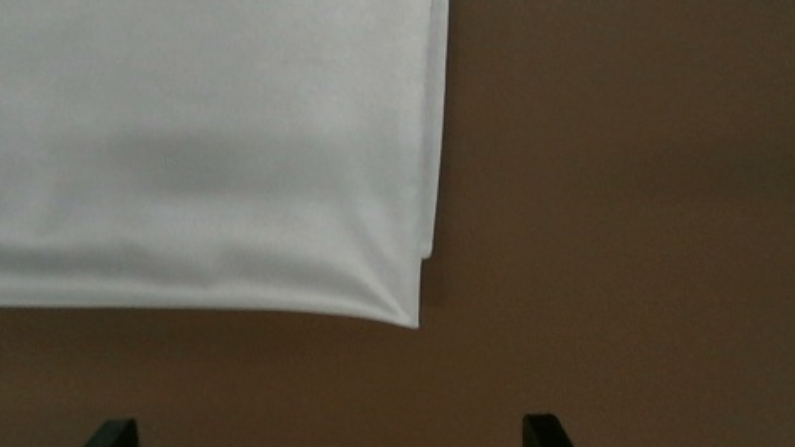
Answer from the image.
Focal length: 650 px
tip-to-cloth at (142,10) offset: Left: 11.1 cm, then up: 13.1 cm, then forward: 19.8 cm.
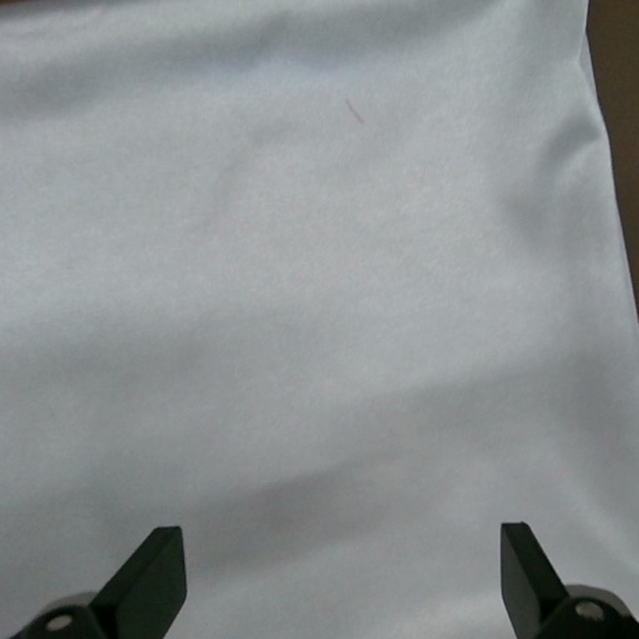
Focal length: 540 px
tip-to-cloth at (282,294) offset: Left: 3.0 cm, then up: 6.9 cm, then forward: 7.7 cm.
